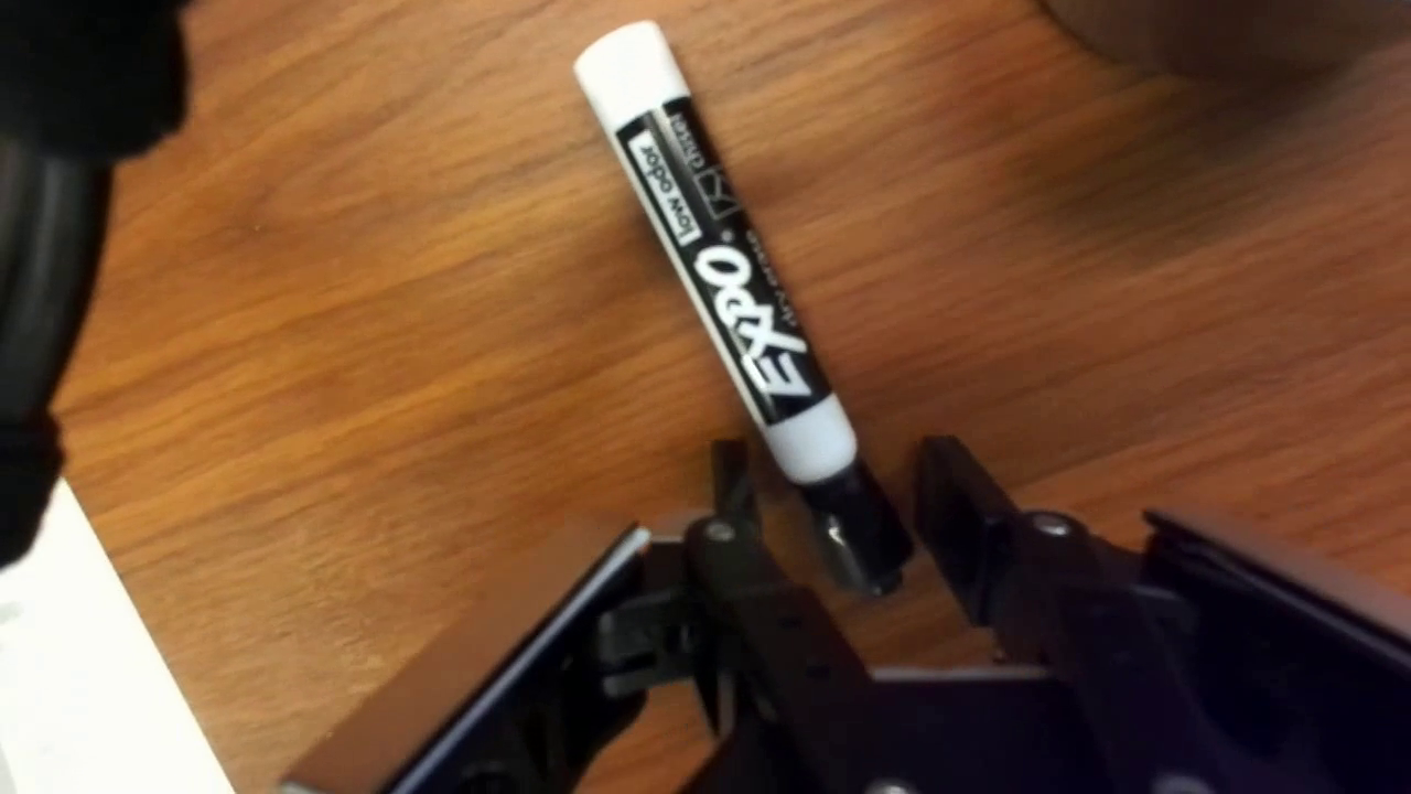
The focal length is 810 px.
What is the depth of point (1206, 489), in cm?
16.7
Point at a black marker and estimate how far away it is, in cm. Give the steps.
Pixel: (749, 320)
Edge pixels: (707, 333), (785, 294)
Apparent span = √((785 − 707)² + (333 − 294)²) = 87 px
Real span ≈ 1.7 cm
Distance from the camera = focal length × real span ÷ apparent span = 810 × 1.7 ÷ 87 = 15.8 cm
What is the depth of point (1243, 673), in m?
0.110
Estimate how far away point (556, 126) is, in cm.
16.8
